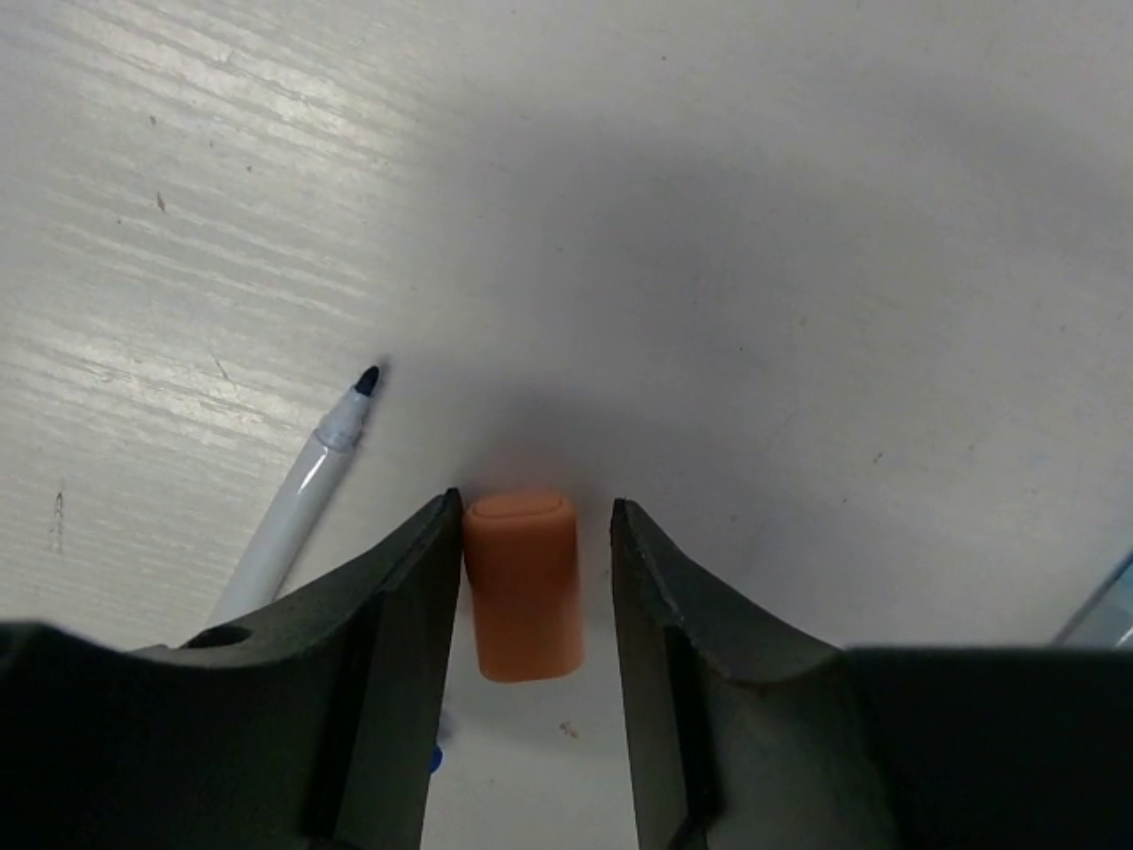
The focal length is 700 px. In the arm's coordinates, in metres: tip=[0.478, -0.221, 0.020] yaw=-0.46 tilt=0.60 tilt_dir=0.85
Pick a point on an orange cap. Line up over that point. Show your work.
Orange cap: pixel (524, 585)
Spot straight below the gripper: (536, 511)
Gap right in the image ≈ -0.004 m
Gap up in the image ≈ -0.012 m
Image right, in the arm's axes = (cos(yaw), sin(yaw)) = (cos(-0.46), sin(-0.46)) = (0.896, -0.444)
Image up, in the arm's axes = (-sin(yaw), cos(yaw)) = (0.444, 0.896)
Move = gap right * image right + gap up * image up = -0.004 * (0.896, -0.444) + (-0.012) * (0.444, 0.896) = (-0.009, -0.009) m
Target = tip + move = (0.478, -0.221) + (-0.009, -0.009) = (0.469, -0.230) m
Distance to move = sqrt((-0.009)^2 + (-0.009)^2) = 0.013 m
Already lined up (within 0.02 m)? 0.013 < 0.02, so yes
